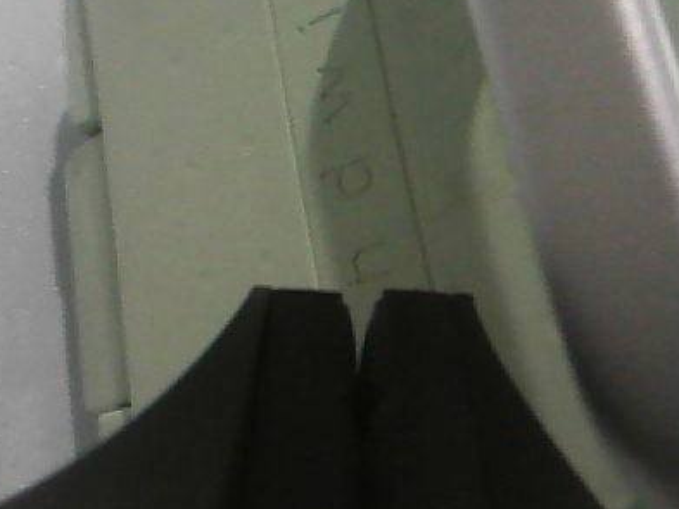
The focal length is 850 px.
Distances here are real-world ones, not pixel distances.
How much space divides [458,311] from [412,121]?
0.056m

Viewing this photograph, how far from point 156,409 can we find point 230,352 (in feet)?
0.045

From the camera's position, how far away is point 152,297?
0.711 ft

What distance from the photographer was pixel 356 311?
16.9cm

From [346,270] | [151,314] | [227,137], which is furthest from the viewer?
[151,314]

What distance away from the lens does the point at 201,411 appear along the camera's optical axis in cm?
8.7

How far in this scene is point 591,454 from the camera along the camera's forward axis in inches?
5.26

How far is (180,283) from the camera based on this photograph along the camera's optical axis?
0.684 ft

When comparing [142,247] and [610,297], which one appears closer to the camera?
[610,297]

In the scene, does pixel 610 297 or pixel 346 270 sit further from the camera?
pixel 346 270

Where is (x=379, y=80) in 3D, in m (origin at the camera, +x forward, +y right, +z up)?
(0.163, 0.008, 0.034)

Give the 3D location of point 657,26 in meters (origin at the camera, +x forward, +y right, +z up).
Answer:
(0.103, 0.040, 0.028)

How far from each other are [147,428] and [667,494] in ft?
0.215

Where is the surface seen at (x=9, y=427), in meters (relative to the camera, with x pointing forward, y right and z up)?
(0.288, -0.107, -0.055)

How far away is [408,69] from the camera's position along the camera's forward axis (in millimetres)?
158

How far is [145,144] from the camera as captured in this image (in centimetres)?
21.7

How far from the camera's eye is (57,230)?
12.10 inches

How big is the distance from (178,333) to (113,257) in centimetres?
4.7

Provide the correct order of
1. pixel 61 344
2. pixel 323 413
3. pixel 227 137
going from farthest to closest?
pixel 61 344 > pixel 227 137 > pixel 323 413

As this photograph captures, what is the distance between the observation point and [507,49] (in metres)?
0.111

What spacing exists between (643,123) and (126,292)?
15.6 cm

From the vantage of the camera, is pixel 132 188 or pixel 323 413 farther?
pixel 132 188
